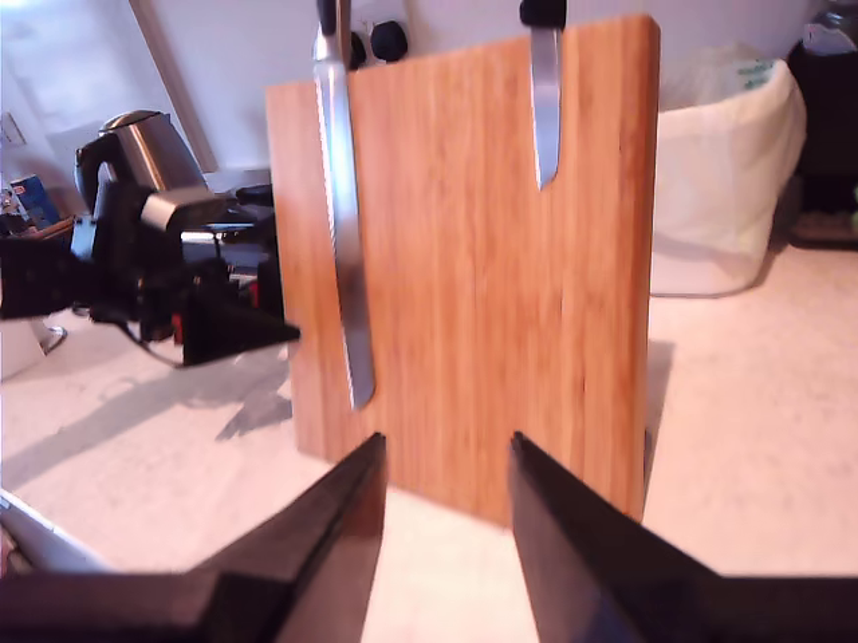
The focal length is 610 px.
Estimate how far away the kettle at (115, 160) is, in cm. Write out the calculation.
True span ~ 17.6 cm
Edges: (75, 170), (183, 145)
Span in pixels = sqrt((183 - 75)**2 + (170 - 145)**2) = 111 px
Distance from the camera = focal length * true span / span in pixels = 610 * 17.6 / 111 = 96.7 cm
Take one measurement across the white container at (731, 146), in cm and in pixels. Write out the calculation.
True span ~ 23.4 cm
Edges: (724, 293), (734, 50)
Span in pixels = sqrt((734 - 724)**2 + (293 - 50)**2) = 243 px
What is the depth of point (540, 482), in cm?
10.4
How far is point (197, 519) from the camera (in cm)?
46.2
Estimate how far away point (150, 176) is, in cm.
102.5
